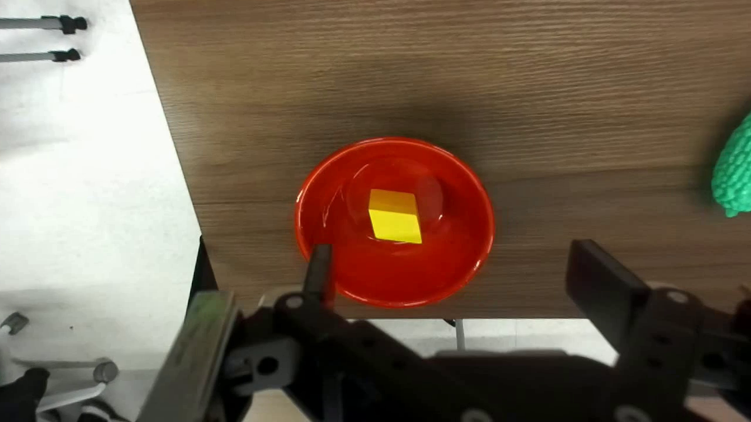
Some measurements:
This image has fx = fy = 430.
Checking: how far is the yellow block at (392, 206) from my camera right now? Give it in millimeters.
Maybe 356 mm.
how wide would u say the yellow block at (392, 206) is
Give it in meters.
About 0.039 m, judging by the image.
